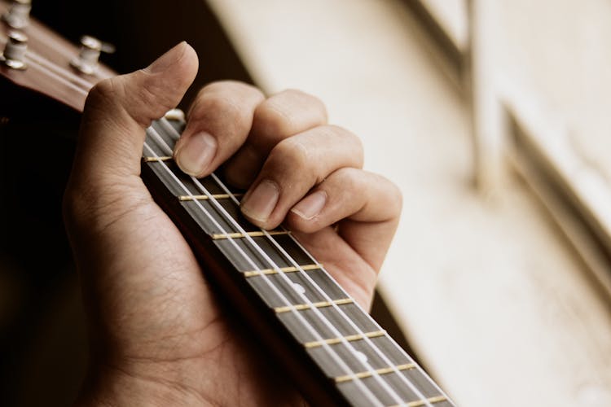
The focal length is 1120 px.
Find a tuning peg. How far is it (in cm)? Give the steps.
Location: (90, 54)
Edges: (76, 69), (101, 41)
Size in pixels = sqrt((101 - 76)^2 + (69 - 41)^2) = 38 px
Actual size ≈ 1.9 cm
Depth = focal length * actual size / size in pixels = 1120 * 1.9 / 38 = 56.0 cm
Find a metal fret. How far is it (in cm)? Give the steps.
Location: (346, 338)
Edges: (303, 345), (385, 332)
Size in pixels = sqrt((385 - 303)^2 + (345 - 332)^2) = 83 px
Actual size ≈ 3.5 cm
Depth = focal length * actual size / size in pixels = 1120 * 3.5 / 83 = 47.2 cm
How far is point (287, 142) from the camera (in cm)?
53.8
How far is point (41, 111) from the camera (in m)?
0.548
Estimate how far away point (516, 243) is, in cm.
75.1
